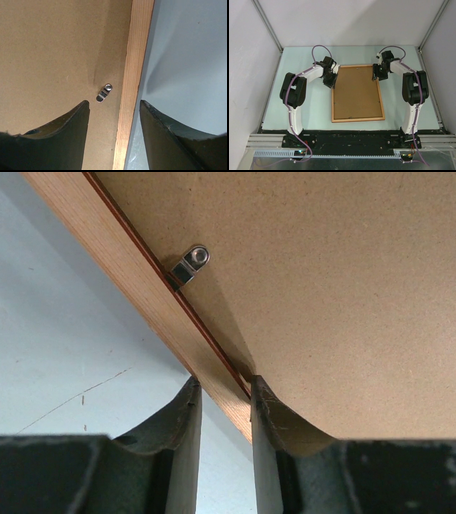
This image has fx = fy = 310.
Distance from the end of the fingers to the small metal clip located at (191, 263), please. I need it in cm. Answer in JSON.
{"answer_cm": 5.9}
